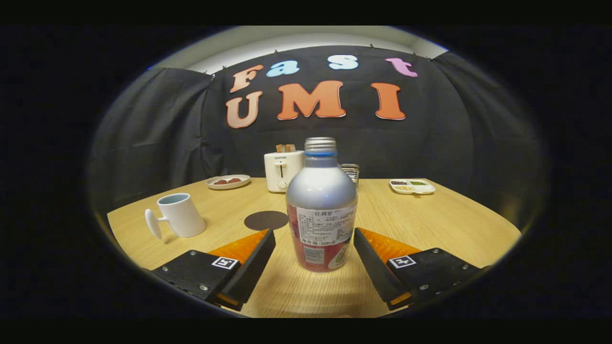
Question: Is the silver bottle thinner than 3 cm across?
A. Yes B. No
Answer: B

Question: For the white cup to end up at the white toaster, does it shift right or left?
A. right B. left
Answer: A

Question: If the divided dish seen at (411, 187) were picked up and set down at the dark round coaster seen at (266, 220), which way would it have moved across the image: left or right?
A. right B. left
Answer: B

Question: Looking at the divided dish seen at (411, 187), would the dark round coaster seen at (266, 220) have to come closer to the camera or go farther from it to end up there?
A. closer B. farther
Answer: B

Question: Hey, can you tell me whether the white cup is closer to the camera or farther from it than the divided dish seen at (411, 187)?
A. farther B. closer
Answer: B

Question: To get the dark round coaster seen at (266, 220) over to the silver bottle, would it have to move closer to the camera or farther from the camera?
A. closer B. farther
Answer: A

